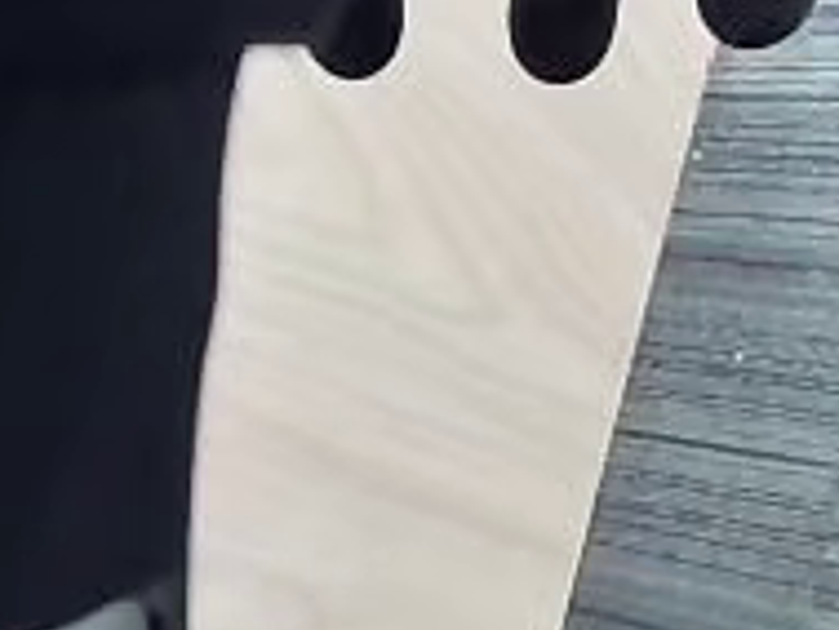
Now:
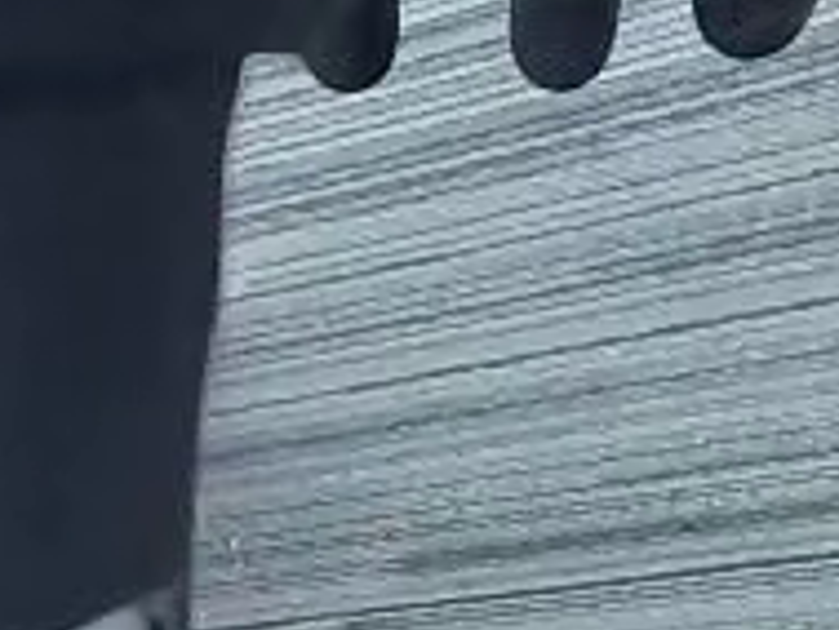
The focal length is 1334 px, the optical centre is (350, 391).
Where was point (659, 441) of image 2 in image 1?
out of view
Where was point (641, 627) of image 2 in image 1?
out of view
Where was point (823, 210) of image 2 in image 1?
out of view
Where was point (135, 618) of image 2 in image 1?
on the gripper
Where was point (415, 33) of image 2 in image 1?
out of view
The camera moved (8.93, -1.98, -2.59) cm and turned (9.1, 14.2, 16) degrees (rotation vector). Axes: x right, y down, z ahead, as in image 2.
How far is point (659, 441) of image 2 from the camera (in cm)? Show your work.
In image 1: out of view, so can't triangulate
Estimated depth ≈ 64.2 cm
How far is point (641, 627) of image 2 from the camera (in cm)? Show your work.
In image 1: out of view, so can't triangulate
Estimated depth ≈ 62.4 cm
